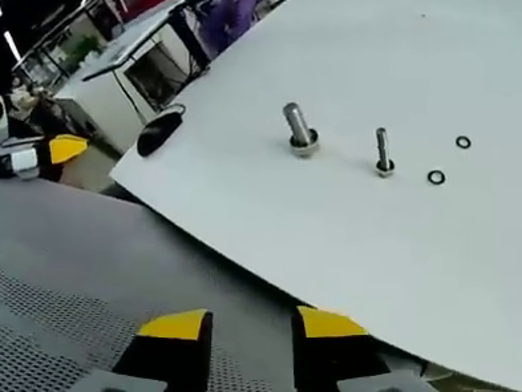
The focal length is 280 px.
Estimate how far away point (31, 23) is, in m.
3.319
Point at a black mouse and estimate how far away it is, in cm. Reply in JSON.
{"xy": [164, 125], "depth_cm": 53.1}
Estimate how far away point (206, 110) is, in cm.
53.1
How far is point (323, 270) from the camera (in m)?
0.242
